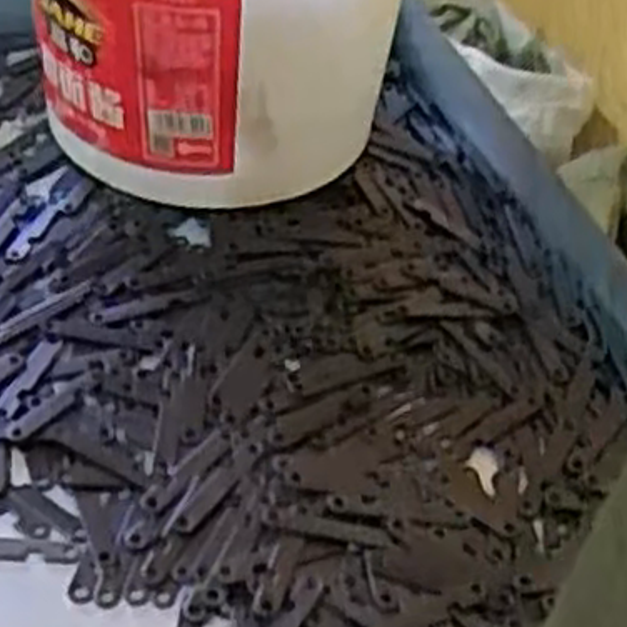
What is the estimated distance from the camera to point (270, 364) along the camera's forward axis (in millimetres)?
500

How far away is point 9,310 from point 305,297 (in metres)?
0.126

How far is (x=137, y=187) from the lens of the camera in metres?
0.561

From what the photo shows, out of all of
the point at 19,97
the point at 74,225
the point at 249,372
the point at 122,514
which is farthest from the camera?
the point at 19,97

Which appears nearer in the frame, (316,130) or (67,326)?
(67,326)

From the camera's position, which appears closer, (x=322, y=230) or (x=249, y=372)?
(x=249, y=372)

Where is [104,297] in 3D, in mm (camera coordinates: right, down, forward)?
(-88, -7, 516)

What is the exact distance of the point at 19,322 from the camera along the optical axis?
0.496m

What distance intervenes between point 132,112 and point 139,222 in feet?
0.176

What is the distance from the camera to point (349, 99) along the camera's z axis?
22.34 inches

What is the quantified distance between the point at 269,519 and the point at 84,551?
0.217 feet

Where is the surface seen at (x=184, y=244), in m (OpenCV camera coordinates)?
(-0.058, -0.031, 0.554)

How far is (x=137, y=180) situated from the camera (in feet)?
1.833

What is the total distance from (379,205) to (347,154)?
0.029 meters

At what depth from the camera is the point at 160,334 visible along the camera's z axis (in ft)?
1.651

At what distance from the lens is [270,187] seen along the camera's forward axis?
0.570m

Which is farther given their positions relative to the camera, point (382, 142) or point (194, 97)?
point (382, 142)

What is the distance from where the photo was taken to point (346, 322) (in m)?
0.526

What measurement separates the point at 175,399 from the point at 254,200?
0.435 ft

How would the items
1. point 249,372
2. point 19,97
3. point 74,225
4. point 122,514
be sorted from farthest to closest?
point 19,97
point 74,225
point 249,372
point 122,514

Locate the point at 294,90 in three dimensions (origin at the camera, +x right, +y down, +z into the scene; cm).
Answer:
(-0.9, -9.6, 53.5)

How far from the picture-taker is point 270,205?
577mm

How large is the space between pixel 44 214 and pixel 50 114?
6.6 centimetres
